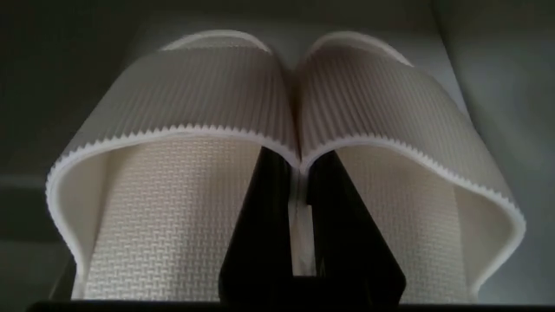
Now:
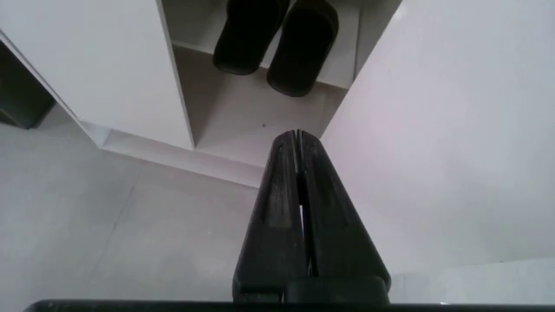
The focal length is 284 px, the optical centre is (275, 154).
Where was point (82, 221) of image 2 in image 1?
out of view
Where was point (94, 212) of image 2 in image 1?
out of view
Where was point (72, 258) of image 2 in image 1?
out of view
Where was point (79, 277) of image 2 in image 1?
out of view
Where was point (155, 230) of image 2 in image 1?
out of view
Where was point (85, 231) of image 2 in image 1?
out of view
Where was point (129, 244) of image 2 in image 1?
out of view
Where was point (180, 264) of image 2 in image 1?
out of view
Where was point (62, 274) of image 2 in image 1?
out of view
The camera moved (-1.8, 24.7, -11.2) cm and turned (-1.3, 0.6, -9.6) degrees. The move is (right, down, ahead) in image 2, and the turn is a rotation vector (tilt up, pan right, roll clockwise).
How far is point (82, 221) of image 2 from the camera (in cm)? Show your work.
In image 1: out of view, so can't triangulate
Estimated depth ~ 69.8 cm
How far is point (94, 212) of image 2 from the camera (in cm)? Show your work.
In image 1: out of view, so can't triangulate
Estimated depth ~ 71.1 cm
